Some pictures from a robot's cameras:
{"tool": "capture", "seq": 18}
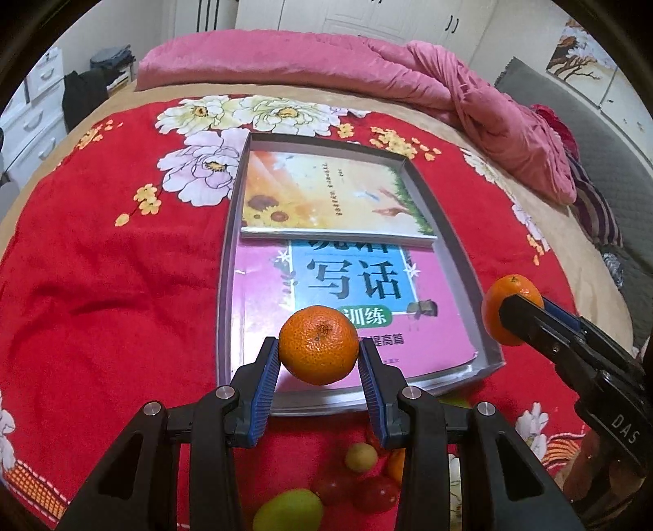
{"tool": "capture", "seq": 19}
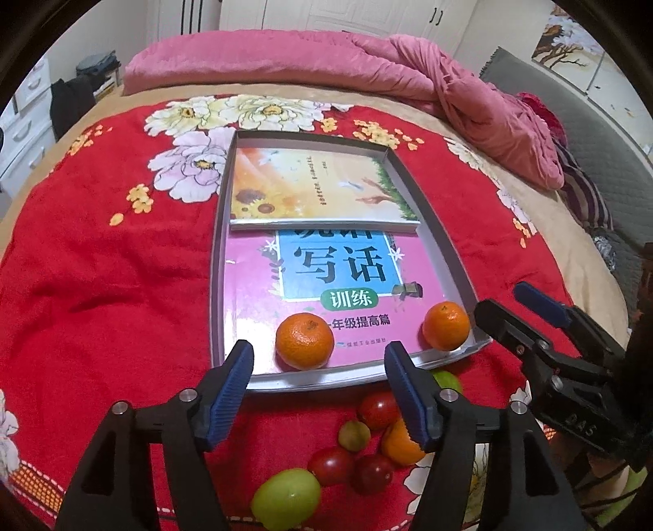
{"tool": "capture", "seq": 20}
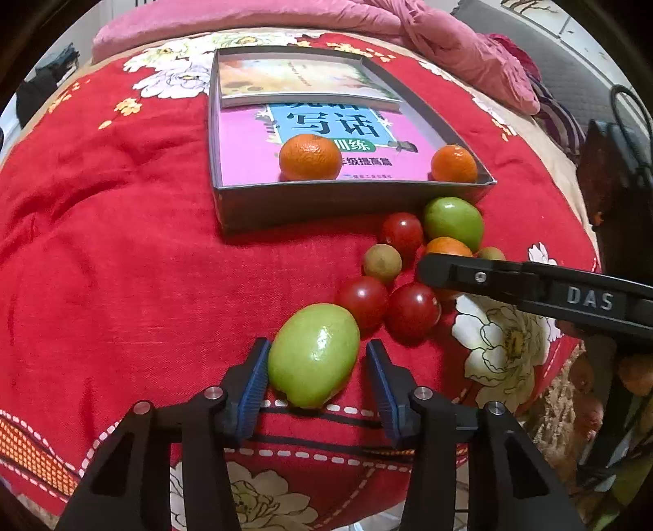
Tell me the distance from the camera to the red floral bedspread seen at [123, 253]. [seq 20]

4.4 in or so.

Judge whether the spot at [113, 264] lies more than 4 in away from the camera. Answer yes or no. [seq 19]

yes

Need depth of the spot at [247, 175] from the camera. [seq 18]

It's roughly 9.8 in from the lens.

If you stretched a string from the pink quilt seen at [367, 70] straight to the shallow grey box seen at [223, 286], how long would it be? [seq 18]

Estimated: 26.7 in.

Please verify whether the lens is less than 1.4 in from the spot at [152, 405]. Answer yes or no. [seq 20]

no

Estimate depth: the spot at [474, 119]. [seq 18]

Its depth is about 19.7 in.

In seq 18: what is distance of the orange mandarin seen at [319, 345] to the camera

Depth: 4.2 in.

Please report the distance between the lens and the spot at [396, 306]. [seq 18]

I'd say 8.4 in.

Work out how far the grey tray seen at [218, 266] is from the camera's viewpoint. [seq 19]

7.3 in from the camera.

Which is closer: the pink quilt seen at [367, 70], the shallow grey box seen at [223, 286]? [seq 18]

That's the shallow grey box.

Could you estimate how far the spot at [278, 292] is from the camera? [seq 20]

Roughly 5.1 in.

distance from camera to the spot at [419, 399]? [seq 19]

Maybe 2.9 in.

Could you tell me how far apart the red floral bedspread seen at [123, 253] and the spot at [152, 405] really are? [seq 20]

Straight line: 3.7 in.

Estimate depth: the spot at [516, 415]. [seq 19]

Looks like 2.2 in.

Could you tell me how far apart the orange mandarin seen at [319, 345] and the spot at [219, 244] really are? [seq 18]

I get 5.8 in.

